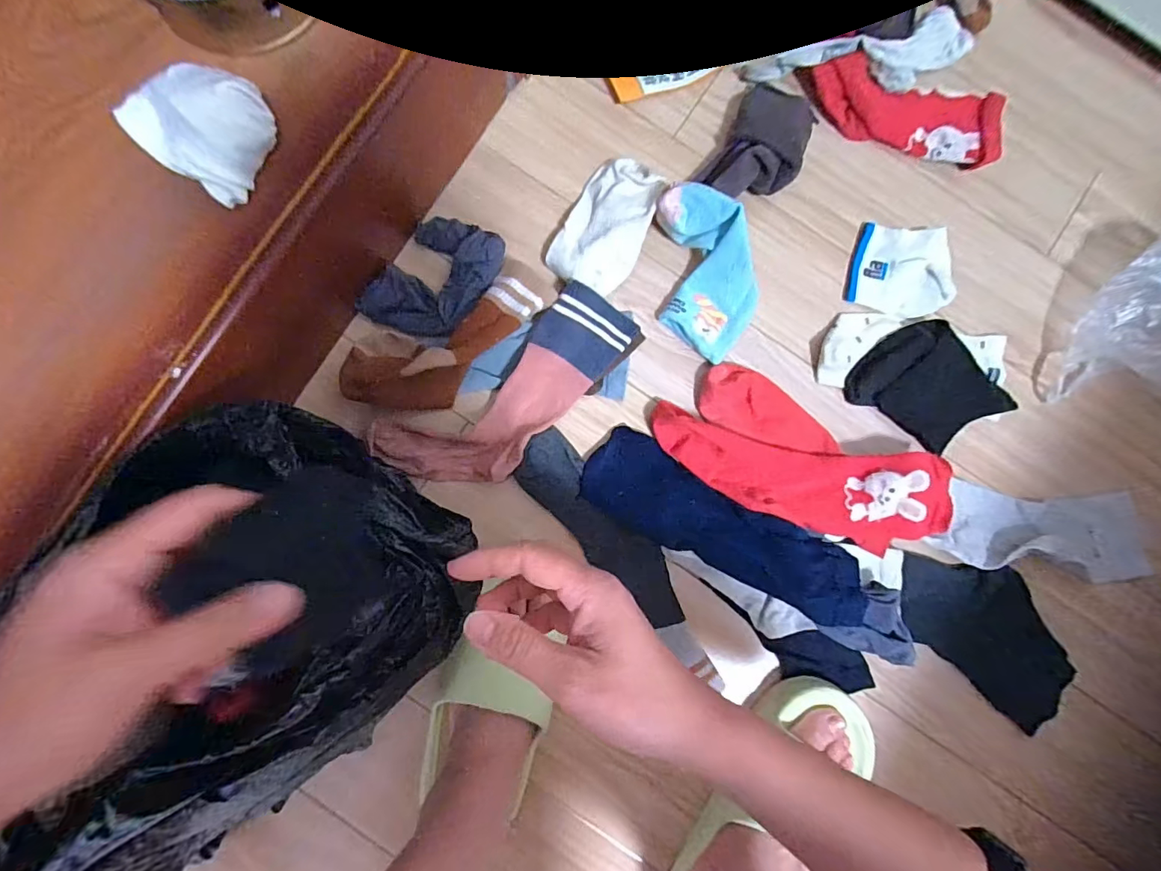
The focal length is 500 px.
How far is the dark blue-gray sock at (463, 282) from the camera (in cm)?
49.2
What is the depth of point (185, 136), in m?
0.31
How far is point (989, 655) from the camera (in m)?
0.48
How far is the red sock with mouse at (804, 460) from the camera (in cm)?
47.6
